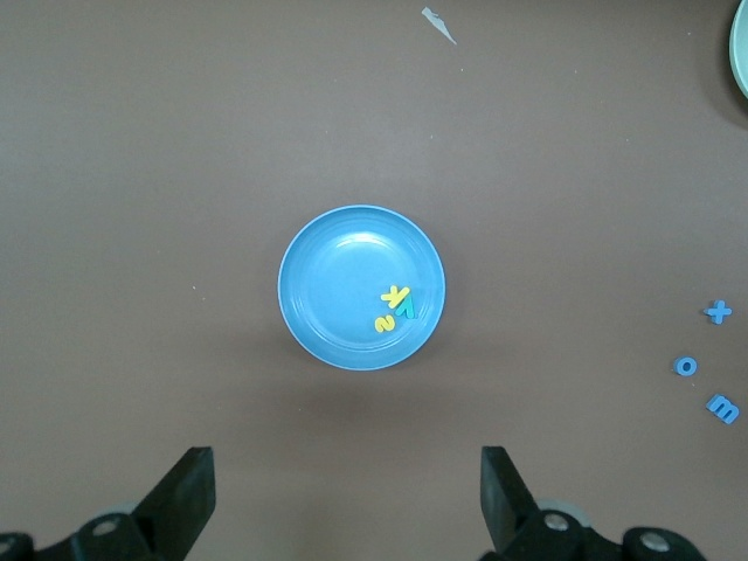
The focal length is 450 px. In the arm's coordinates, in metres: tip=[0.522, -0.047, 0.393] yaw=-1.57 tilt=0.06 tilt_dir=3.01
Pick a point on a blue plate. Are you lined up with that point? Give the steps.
Blue plate: at (362, 286)
Spot straight below the gripper: (371, 290)
Error right in the image: about -0.011 m
Error up in the image: about 0.005 m
Image right, in the arm's axes = (cos(yaw), sin(yaw)) = (cos(-1.57), sin(-1.57)) = (0.001, -1.000)
Image up, in the arm's axes = (-sin(yaw), cos(yaw)) = (1.000, 0.001)
Move = error right * image right + error up * image up = -0.011 * (0.001, -1.000) + 0.005 * (1.000, 0.001) = (0.005, 0.011) m
Target = tip + move = (0.522, -0.047) + (0.005, 0.011) = (0.527, -0.036) m
Length of the move = sqrt(0.005^2 + 0.011^2) = 0.012 m
Lined up (within 0.02 m)? 0.012 < 0.02, so yes
